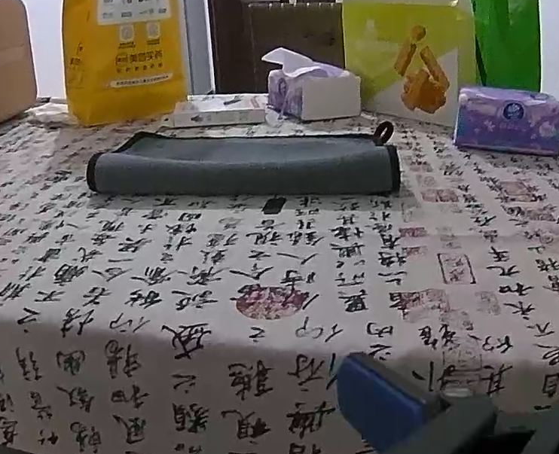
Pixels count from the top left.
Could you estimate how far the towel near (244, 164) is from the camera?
~51.1 cm
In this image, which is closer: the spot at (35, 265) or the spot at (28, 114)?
the spot at (35, 265)
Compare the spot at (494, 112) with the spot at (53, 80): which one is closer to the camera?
the spot at (494, 112)
